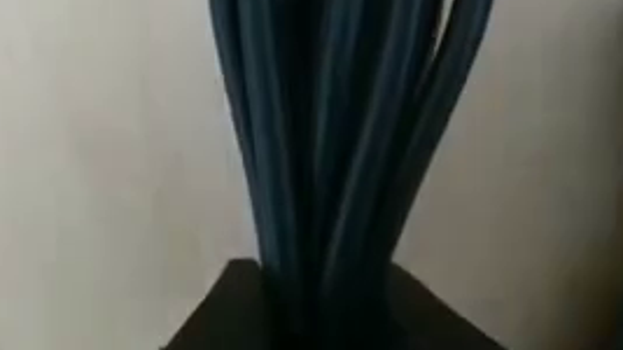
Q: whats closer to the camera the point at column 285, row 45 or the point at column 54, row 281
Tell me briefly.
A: Going with the point at column 285, row 45.
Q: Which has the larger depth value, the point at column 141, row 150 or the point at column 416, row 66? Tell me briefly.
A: The point at column 141, row 150 is the farther one.
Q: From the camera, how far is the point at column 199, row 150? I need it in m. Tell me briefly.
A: Looks like 0.142 m.
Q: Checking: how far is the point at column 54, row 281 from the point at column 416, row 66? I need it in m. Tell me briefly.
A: Straight line: 0.096 m.
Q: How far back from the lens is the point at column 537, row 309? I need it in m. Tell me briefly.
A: Around 0.132 m.
